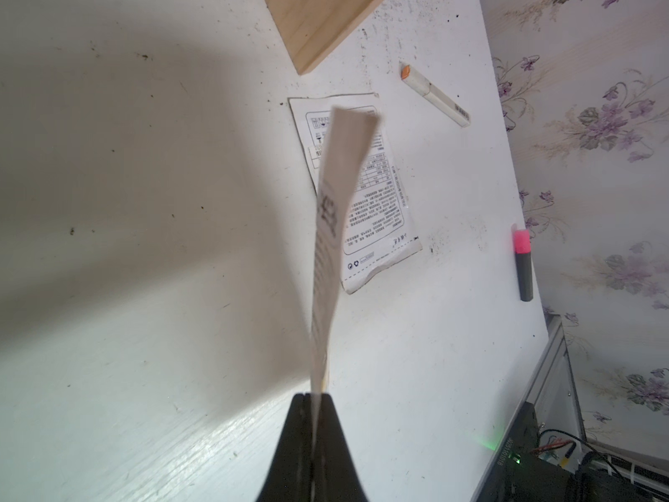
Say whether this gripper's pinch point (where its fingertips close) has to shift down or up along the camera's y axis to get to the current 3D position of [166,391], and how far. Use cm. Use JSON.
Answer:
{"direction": "down", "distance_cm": 2.2}

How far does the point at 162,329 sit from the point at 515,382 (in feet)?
1.609

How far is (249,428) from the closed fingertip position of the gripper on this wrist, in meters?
0.109

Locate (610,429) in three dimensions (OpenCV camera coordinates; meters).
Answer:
(0.565, 0.344, 0.623)

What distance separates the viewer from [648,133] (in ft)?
1.446

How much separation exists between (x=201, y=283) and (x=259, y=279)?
1.44 inches

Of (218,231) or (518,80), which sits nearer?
(218,231)

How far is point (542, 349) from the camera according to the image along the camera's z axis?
1.727 feet

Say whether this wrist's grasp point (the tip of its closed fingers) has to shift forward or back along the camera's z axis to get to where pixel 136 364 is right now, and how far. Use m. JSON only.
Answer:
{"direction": "forward", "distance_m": 0.043}

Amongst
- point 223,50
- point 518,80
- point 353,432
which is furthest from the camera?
point 518,80

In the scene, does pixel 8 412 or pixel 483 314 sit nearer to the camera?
pixel 8 412

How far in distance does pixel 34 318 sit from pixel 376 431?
24.5 cm

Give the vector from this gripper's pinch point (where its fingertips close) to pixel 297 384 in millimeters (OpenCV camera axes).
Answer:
(-21, 39, 104)

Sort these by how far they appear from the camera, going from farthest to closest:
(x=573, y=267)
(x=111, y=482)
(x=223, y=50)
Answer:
(x=573, y=267)
(x=223, y=50)
(x=111, y=482)

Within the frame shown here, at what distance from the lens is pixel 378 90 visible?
272mm

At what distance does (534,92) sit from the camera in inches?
19.83

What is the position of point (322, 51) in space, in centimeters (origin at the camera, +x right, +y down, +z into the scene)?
(-0.9, -12.8, 19.1)

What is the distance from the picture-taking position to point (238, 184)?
17.7 centimetres

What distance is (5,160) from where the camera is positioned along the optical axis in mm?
111

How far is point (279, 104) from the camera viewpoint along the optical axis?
20.0 cm

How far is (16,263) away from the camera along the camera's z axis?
0.368 ft

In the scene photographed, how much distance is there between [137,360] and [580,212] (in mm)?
667

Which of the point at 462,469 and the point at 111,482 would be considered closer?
the point at 111,482

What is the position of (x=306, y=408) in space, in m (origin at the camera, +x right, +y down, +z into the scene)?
(-0.008, 0.043, 0.082)

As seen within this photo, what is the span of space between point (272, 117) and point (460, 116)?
26.7 centimetres

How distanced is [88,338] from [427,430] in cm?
30.2

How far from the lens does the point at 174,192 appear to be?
153 millimetres
